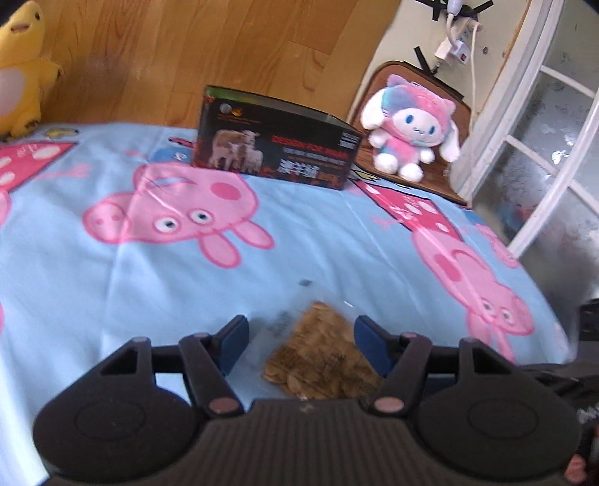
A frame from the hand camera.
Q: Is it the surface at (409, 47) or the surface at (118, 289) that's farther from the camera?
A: the surface at (409, 47)
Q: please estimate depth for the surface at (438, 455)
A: 4.2 centimeters.
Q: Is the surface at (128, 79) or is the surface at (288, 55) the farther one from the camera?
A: The surface at (288, 55) is deeper.
